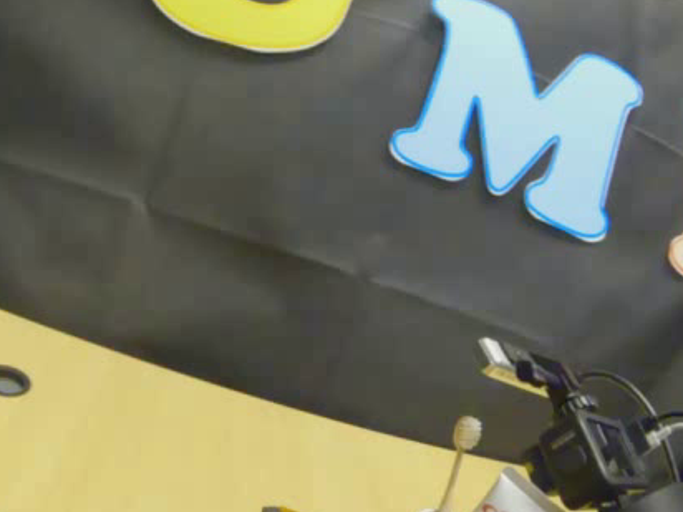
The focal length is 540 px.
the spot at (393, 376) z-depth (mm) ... 876
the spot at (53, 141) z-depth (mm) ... 720
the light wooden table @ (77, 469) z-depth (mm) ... 419
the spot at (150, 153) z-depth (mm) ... 754
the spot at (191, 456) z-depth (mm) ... 528
